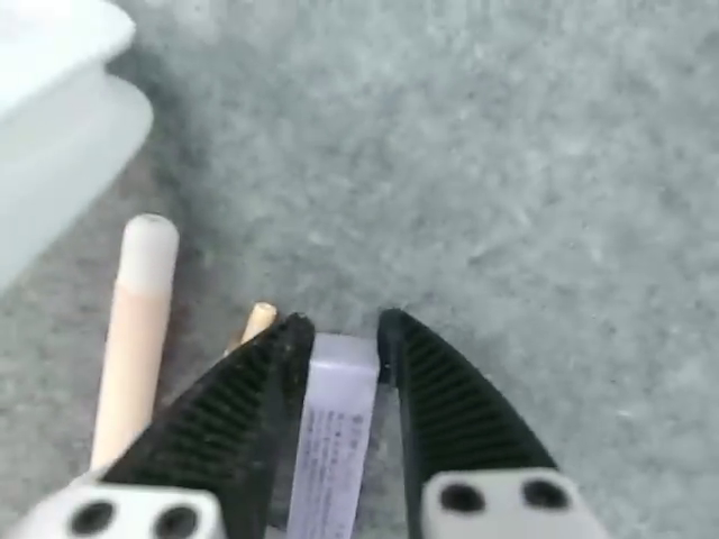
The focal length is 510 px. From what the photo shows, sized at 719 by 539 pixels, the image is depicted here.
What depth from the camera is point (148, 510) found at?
0.071 metres

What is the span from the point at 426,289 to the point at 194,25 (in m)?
0.078

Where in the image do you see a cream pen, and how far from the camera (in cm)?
(140, 326), 11.8 cm

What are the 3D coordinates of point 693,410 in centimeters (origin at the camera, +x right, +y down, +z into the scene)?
(8.6, 3.7, 12.9)

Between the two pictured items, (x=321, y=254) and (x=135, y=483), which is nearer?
(x=135, y=483)

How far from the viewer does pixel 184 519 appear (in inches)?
2.84

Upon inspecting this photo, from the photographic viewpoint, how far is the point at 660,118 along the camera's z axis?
0.111 m

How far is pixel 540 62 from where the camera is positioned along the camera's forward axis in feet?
0.358

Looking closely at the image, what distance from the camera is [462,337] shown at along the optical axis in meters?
0.125

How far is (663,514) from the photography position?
0.138 m

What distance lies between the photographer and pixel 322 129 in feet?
0.372

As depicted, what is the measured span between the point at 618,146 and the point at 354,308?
0.070m

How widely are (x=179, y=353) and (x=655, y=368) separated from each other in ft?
0.388

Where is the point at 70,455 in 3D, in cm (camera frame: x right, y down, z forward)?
(-7.5, 5.0, 13.5)

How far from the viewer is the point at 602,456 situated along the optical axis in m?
0.133

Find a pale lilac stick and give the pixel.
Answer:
[331,439]

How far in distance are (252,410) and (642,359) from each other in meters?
0.095

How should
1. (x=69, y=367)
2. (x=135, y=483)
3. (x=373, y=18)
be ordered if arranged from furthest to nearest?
(x=69, y=367)
(x=373, y=18)
(x=135, y=483)
